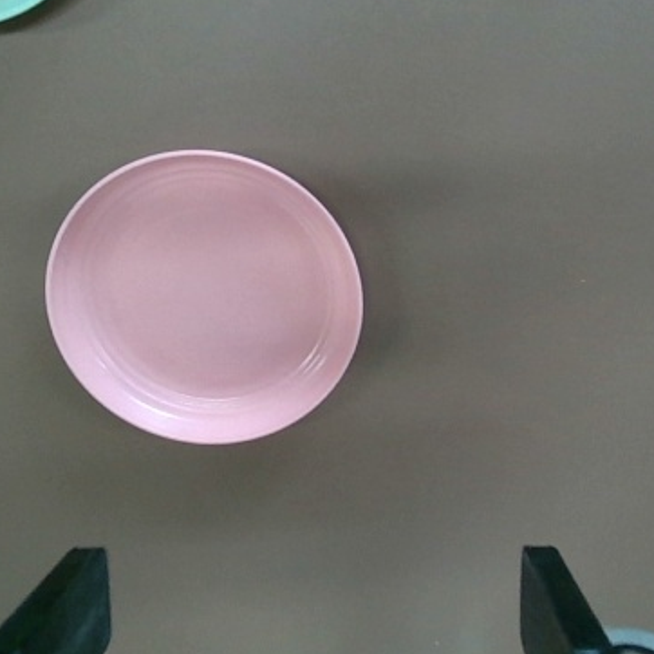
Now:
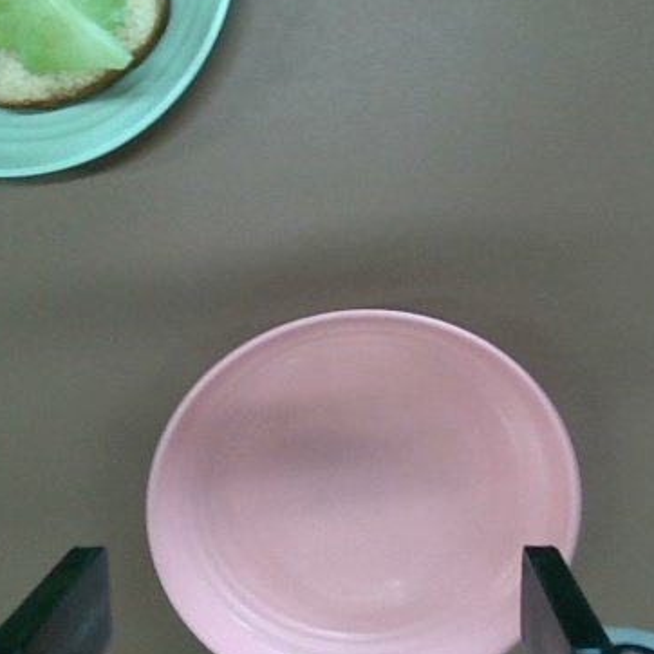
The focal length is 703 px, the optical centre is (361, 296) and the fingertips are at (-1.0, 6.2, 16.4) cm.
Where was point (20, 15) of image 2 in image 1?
out of view
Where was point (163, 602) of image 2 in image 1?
[59, 360]
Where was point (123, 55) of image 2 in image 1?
out of view
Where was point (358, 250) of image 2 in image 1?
[209, 106]
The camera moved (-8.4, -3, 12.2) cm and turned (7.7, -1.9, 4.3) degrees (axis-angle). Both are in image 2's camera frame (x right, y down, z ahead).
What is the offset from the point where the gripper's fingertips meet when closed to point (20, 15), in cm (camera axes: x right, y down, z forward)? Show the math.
In image 1: out of view, so can't triangulate
Depth ≈ 25.4 cm
Right of the camera ≈ -12.5 cm
Down from the camera ≈ -10.3 cm
From the fingertips = (right, down, depth) − fingertips = (-12.5, -10.3, 25.4) − (-1.0, 6.2, 16.4) = (-11.5, -16.5, 9.0) cm
Between the fingers? no
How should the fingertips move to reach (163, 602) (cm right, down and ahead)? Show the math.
In image 1: (59, 360)
Lens distortion: small
Corrected for the turn = (59, 360) rotated by (-7.7, 1.9, -4.3) degrees = (89, 477)
Parallax in y = 477 − 602 = -125 px
Pixels from centre = 477 − 296 = 181 px
Depth = (focal length × move down − pixels from centre × move ahead) ÷ parallax = (703 × (-3) − 181 × 12.2) ÷ (-125) = (-2109 − 2208.2) ÷ (-125) = -4317.2 ÷ (-125) = 34.5 cm
Right of the camera = (x − centre x) × depth ÷ focal length = (163 − 361) × 34.5 ÷ 703 = -9.7 cm
Down from the camera = (y − centre y) × depth ÷ focal length = (602 − 296) × 34.5 ÷ 703 = 15.0 cm
From the fingertips = (right, down, depth) − fingertips = (-9.7, 15.0, 34.5) − (-1.0, 6.2, 16.4) = (-8.7, 8.8, 18.1) cm
Between the fingers? no
